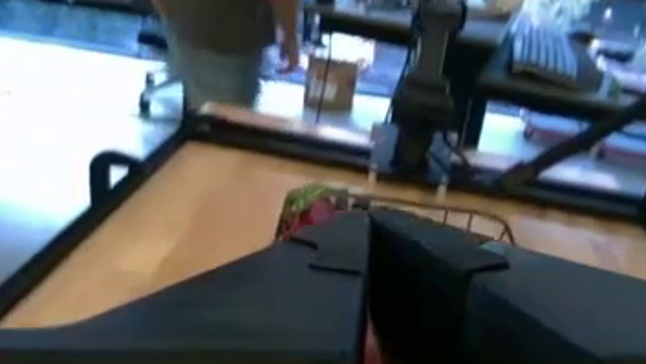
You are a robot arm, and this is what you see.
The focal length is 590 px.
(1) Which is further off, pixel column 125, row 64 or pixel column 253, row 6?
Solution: Pixel column 125, row 64
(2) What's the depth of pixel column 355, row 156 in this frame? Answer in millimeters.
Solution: Approx. 986 millimetres
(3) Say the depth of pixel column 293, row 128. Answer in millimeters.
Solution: Approx. 1074 millimetres
